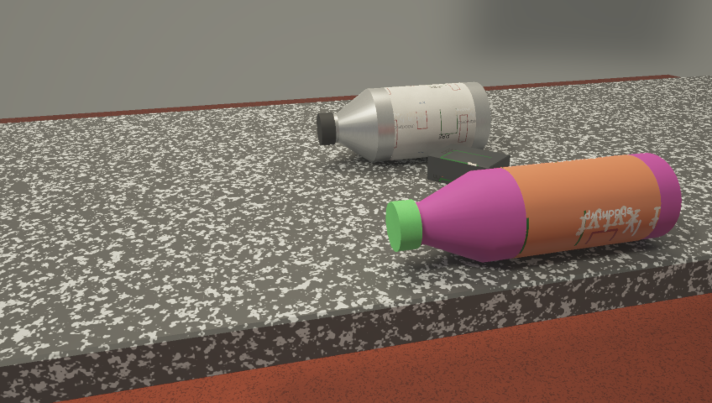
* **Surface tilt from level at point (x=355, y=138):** 80 deg
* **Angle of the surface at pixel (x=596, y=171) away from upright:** 67 deg
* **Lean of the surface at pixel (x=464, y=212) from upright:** 32 deg
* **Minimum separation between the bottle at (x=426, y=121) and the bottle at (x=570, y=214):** 0.139m
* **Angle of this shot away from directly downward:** 67 deg
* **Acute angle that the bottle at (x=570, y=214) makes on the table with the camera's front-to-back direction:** 77 deg
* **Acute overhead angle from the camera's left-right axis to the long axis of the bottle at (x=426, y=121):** 13 deg
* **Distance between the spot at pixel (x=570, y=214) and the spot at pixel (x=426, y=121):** 0.197m
